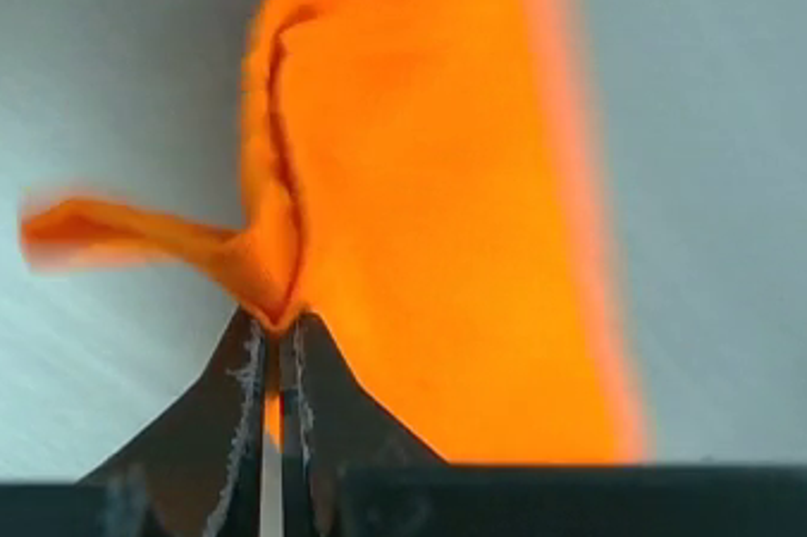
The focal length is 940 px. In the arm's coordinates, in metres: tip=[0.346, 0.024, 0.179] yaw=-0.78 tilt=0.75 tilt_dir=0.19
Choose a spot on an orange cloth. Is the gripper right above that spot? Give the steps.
Orange cloth: at (419, 180)
Going straight down, the gripper lands at: (36, 138)
Offset right in the picture ~ 0.136 m
Offset up in the picture ~ -0.028 m
Picture right, in the arm's axes = (cos(yaw), sin(yaw)) = (cos(-0.78), sin(-0.78)) = (0.711, -0.703)
Picture up, in the arm's axes = (-sin(yaw), cos(yaw)) = (0.703, 0.711)
Move = offset right * picture right + offset up * picture up = 0.136 * (0.711, -0.703) + (-0.028) * (0.703, 0.711) = (0.077, -0.116) m
Target = tip + move = (0.346, 0.024) + (0.077, -0.116) = (0.423, -0.092) m
Distance to move = sqrt(0.077**2 + (-0.116)**2) = 0.139 m
Lined up (within 0.02 m)? 0.139 >= 0.02, so no
